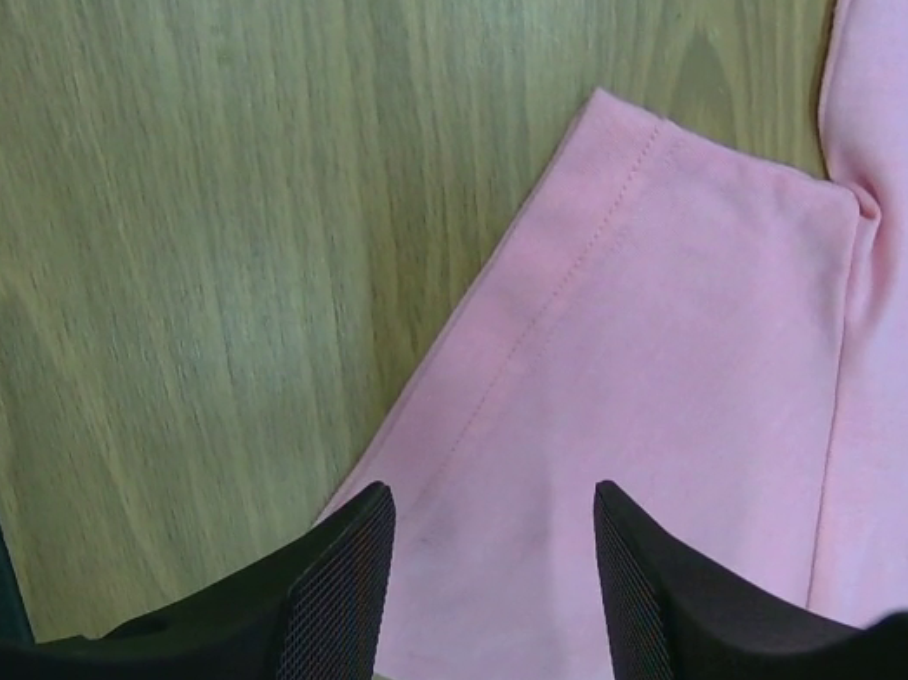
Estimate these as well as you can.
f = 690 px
> how far ahead along the gripper direction is the pink fabric at (815,368)
Report lengths in cm. No need to be exact. Number only.
5
> Does the hand's line of travel pass the pink fabric at (815,368) at a distance of 4 centimetres or less?
no
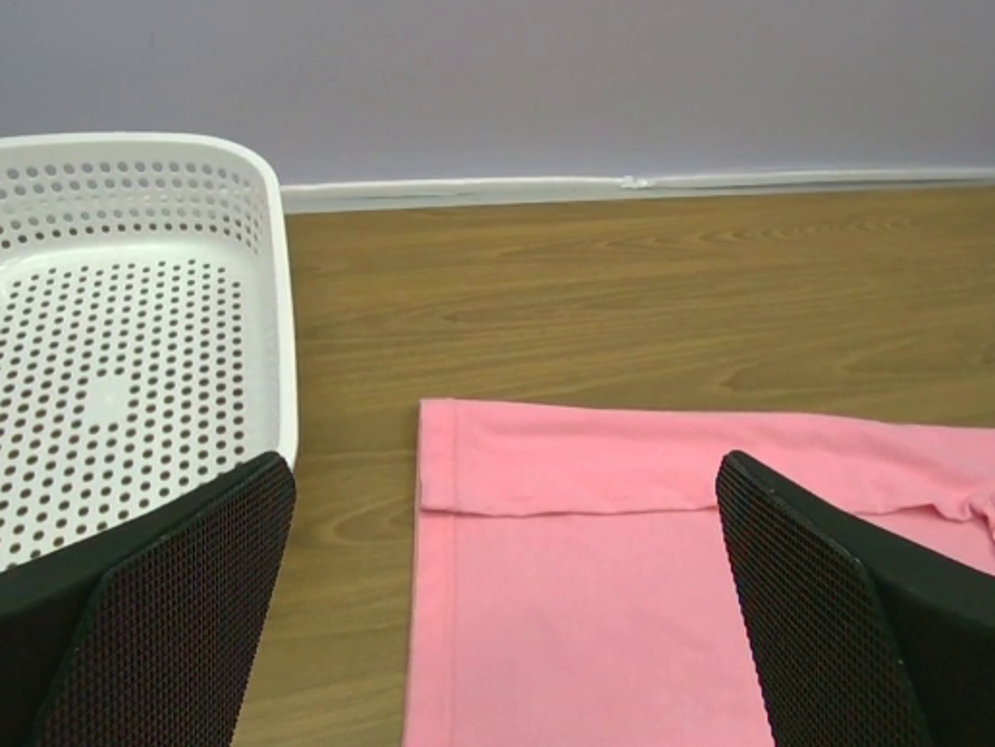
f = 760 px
> how far ahead along the gripper direction is the fabric at (585,684)
Report lengths in cm. No need to be exact. Number only.
4
